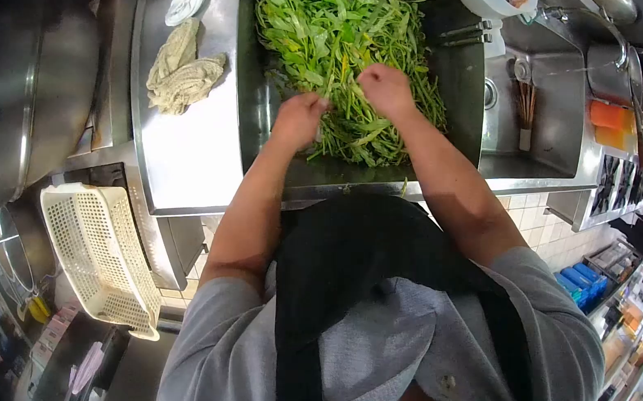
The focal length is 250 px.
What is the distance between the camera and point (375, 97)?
389 millimetres

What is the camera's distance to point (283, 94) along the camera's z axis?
0.700 m

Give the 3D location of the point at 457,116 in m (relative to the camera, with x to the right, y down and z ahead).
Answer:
(0.341, -0.213, 0.545)

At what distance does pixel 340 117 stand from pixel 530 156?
31.93 inches

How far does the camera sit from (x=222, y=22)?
0.354 meters

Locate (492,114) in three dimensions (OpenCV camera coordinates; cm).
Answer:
(63.6, -32.2, 74.3)

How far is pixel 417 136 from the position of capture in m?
0.361

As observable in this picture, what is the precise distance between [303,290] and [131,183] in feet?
1.712

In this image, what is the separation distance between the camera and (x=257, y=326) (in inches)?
7.68

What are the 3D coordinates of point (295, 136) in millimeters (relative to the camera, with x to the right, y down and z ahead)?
(-40, -97, 374)

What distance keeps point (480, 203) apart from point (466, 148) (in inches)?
11.59

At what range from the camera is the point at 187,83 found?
1.158ft

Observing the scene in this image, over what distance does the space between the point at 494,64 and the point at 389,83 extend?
0.680 m

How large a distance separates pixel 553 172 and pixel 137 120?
1412mm

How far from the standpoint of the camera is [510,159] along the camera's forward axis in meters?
0.787

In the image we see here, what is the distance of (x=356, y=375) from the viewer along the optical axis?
140 mm

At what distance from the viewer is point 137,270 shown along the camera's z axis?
1.495ft

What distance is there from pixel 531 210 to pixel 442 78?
1673 millimetres
